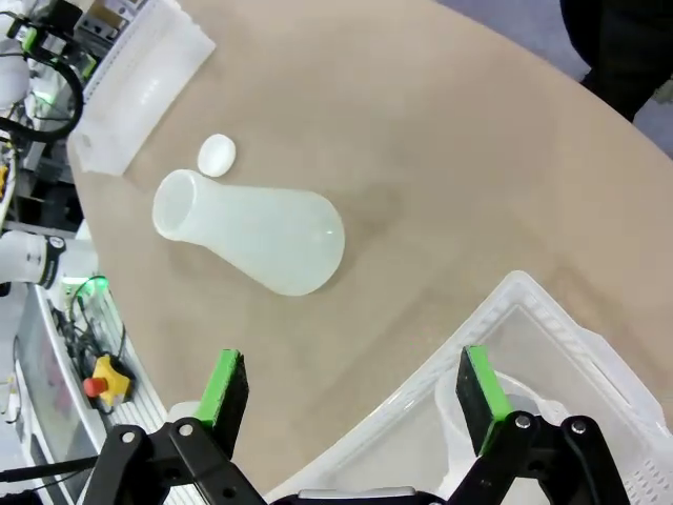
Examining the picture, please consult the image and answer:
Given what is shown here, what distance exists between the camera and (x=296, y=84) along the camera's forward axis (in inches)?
16.47

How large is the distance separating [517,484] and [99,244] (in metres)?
0.68

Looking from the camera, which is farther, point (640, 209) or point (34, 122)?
point (34, 122)

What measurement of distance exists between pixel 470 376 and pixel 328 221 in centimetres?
23.1

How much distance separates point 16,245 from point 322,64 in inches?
27.82

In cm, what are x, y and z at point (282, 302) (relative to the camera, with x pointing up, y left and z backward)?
(-4.5, 5.7, -38.4)

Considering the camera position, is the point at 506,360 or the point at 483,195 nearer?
the point at 506,360

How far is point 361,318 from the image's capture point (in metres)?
0.34

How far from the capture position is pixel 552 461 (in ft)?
0.30

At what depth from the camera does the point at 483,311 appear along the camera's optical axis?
230 millimetres

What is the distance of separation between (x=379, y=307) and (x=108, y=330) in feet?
2.31

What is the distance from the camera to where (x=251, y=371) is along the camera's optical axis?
0.39 metres

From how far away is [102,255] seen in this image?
0.56 meters

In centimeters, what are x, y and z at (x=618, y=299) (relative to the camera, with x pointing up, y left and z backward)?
(-3.3, -22.6, -24.8)

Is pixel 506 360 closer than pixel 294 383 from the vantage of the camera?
Yes

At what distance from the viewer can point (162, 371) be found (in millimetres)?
456

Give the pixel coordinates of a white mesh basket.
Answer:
[148, 75]

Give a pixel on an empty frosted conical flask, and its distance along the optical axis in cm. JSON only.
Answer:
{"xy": [252, 231], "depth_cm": 27.0}

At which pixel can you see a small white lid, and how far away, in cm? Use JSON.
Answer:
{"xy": [218, 155], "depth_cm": 44.9}

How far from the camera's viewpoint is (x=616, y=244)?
25.4 centimetres
